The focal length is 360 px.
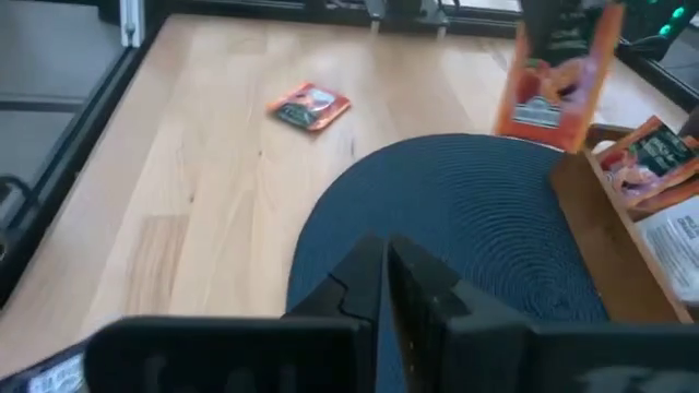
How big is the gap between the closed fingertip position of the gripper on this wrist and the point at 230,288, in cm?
16.0

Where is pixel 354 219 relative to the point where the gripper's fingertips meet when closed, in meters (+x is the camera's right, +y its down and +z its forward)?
(-0.008, 0.001, 0.175)

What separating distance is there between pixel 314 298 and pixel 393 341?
175mm

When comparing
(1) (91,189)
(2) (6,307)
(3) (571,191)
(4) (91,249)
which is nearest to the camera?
(2) (6,307)

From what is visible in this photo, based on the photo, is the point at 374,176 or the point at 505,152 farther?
the point at 505,152

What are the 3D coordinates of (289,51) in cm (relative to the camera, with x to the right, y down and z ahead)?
(-8.0, -18.9, 46.5)

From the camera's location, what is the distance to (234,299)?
229 millimetres

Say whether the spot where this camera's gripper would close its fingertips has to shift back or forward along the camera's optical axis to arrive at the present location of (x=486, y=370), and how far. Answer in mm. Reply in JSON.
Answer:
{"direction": "back", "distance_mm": 61}

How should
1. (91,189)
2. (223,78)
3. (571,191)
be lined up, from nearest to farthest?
(91,189) → (571,191) → (223,78)

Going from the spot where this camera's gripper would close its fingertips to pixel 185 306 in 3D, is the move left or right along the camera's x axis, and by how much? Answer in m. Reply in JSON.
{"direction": "left", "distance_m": 0.115}

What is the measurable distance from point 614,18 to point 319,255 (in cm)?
23.5

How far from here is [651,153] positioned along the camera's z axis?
0.275 metres

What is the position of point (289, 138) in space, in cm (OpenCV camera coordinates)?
(-5.9, -5.6, 34.7)

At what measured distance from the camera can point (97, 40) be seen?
42.1 cm

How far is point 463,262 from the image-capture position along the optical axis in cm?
27.0

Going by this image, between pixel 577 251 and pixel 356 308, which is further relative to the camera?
pixel 577 251

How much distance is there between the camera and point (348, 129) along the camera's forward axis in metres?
0.368

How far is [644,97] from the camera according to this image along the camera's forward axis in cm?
50.2

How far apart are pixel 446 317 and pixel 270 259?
20.7cm

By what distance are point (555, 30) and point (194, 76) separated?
1.165 feet

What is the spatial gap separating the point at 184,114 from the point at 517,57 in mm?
302

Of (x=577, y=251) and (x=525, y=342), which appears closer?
(x=525, y=342)

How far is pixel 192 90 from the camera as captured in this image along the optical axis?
0.383m

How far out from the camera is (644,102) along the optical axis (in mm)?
495

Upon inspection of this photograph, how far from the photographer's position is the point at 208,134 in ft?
1.102

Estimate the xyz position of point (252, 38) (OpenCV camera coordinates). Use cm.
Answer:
(-13.3, -21.3, 47.8)

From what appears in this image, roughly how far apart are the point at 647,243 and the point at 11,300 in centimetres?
42.1
